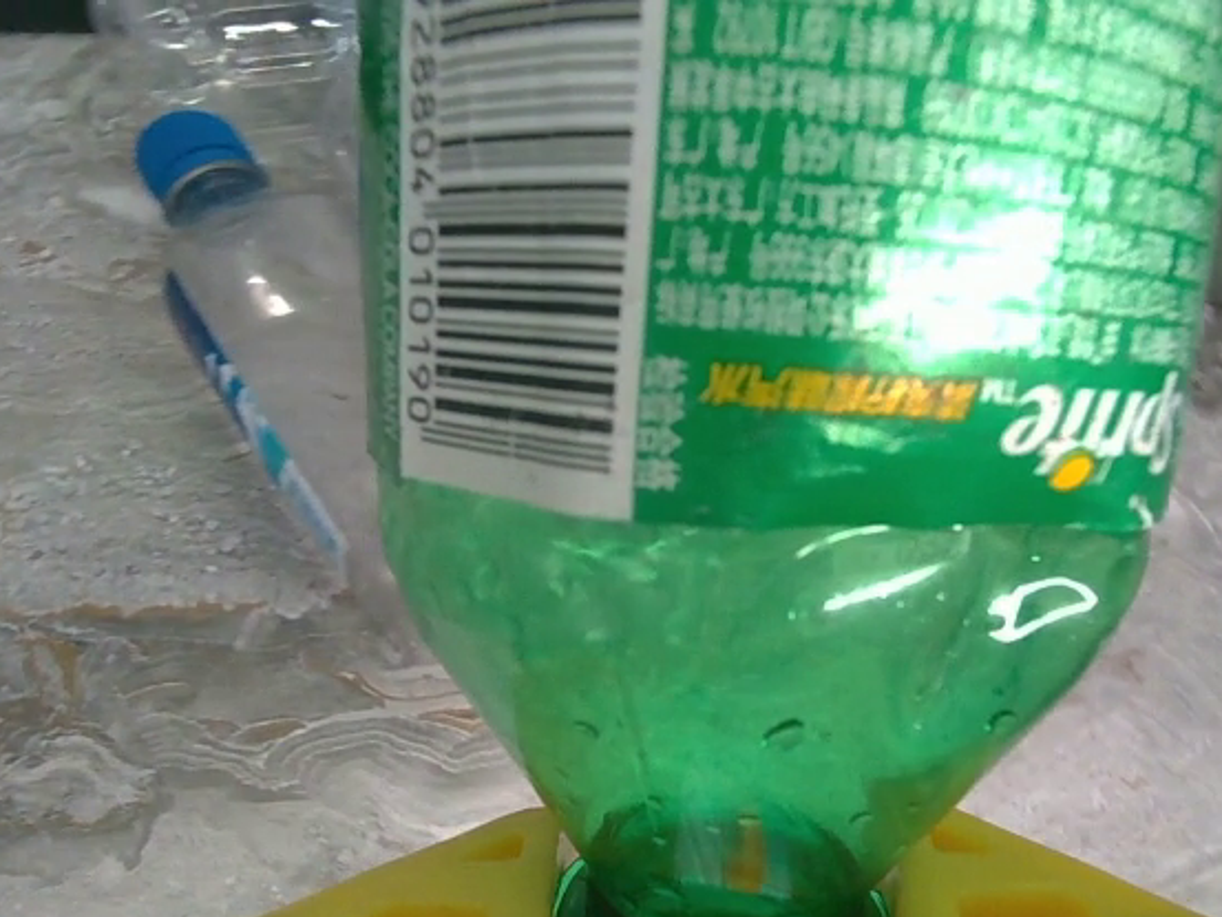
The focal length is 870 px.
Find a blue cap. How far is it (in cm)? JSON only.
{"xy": [188, 142], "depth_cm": 24.4}
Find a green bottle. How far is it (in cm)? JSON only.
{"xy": [787, 310], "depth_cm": 5.5}
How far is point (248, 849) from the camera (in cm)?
22.0
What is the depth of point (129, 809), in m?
0.213
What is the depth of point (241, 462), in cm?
25.6
